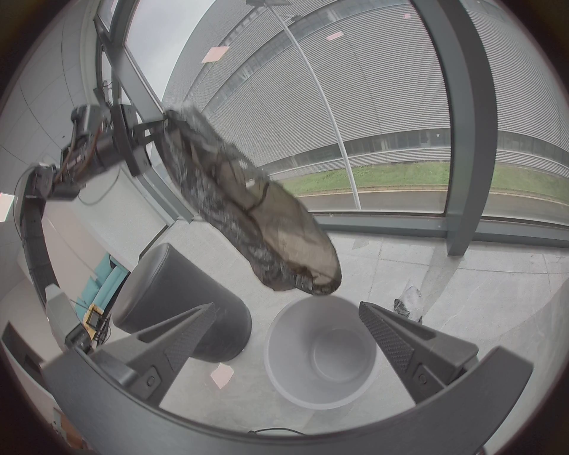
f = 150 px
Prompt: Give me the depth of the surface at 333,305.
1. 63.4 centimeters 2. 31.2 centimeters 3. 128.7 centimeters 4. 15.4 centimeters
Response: 2. 31.2 centimeters

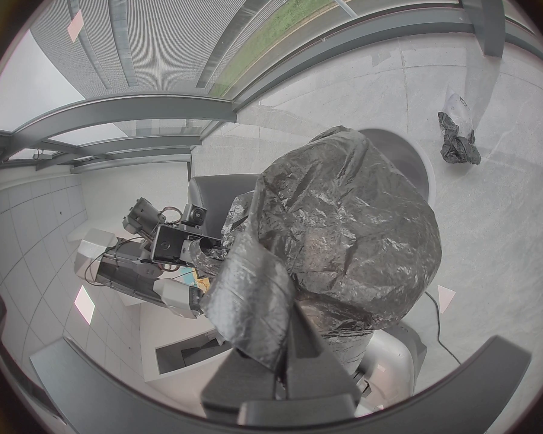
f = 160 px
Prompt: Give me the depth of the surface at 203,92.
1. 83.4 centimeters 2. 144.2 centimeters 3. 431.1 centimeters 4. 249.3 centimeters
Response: 1. 83.4 centimeters

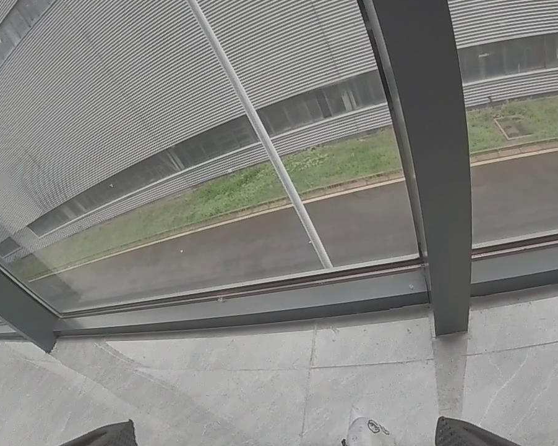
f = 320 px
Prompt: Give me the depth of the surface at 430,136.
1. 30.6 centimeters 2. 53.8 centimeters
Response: 1. 30.6 centimeters

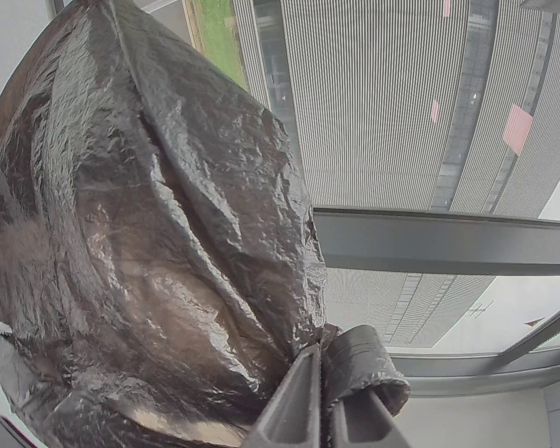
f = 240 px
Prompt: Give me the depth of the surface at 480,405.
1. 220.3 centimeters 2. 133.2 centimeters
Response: 2. 133.2 centimeters

